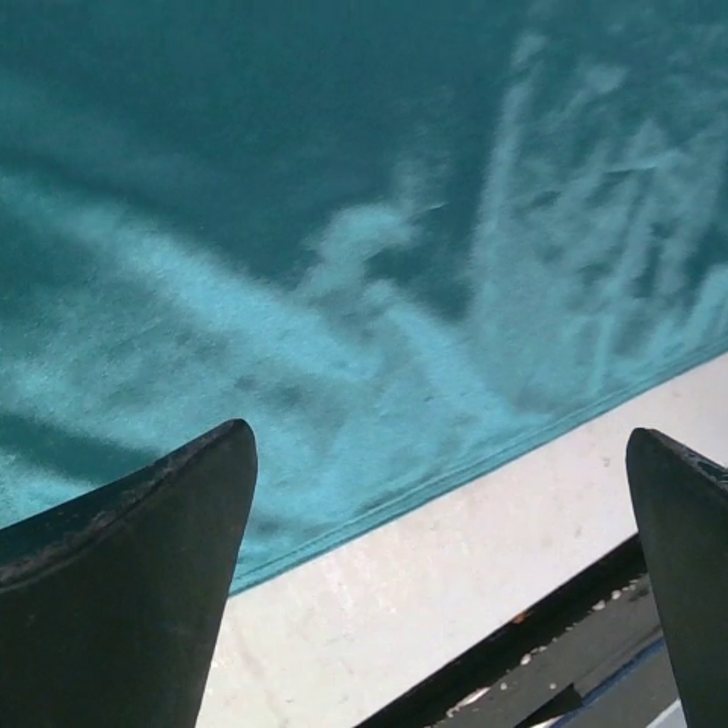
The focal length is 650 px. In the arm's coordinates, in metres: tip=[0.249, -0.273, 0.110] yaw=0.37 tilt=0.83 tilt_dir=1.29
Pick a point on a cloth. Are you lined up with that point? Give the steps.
Cloth: pixel (379, 226)
Where the gripper would land, going straight down: (281, 359)
Gap right in the picture ≈ 0.039 m
Gap up in the picture ≈ 0.044 m
Picture right, in the arm's axes = (cos(yaw), sin(yaw)) = (cos(0.37), sin(0.37)) = (0.932, 0.362)
Picture up, in the arm's axes = (-sin(yaw), cos(yaw)) = (-0.362, 0.932)
Move = gap right · picture right + gap up · picture up = 0.039 · (0.932, 0.362) + 0.044 · (-0.362, 0.932) = (0.020, 0.055) m
Target = tip + move = (0.249, -0.273) + (0.020, 0.055) = (0.269, -0.218) m
Length of the move = √(0.020² + 0.055²) = 0.059 m
Lined up (within 0.02 m)? 0.059 ≥ 0.02, so no
